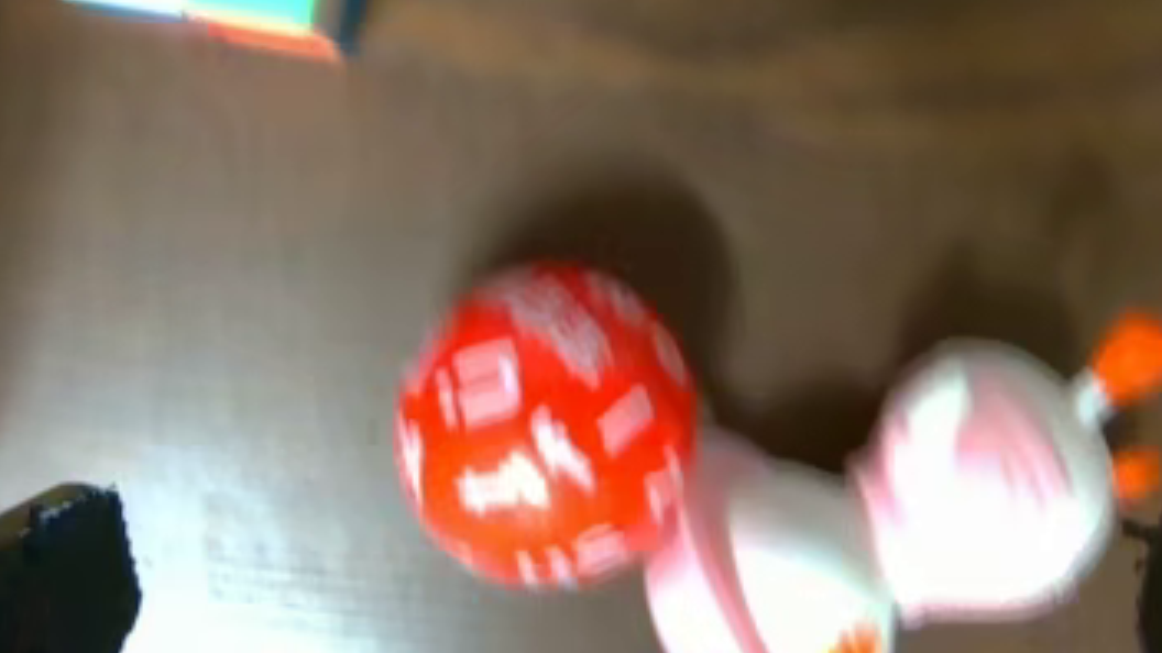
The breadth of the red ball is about 5.8 centimetres.
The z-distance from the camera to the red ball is 19.8 centimetres.
